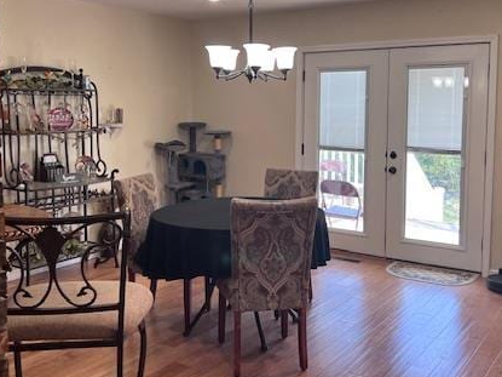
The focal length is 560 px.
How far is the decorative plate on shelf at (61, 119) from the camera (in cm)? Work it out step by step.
Edges: (48, 119), (74, 119)
Actual size ~ 22.2 cm
Apparent size = 74 - 48 = 26 px
Distance from the camera = focal length * actual size / apparent size = 560 * 22.2 / 26 = 478.2 cm
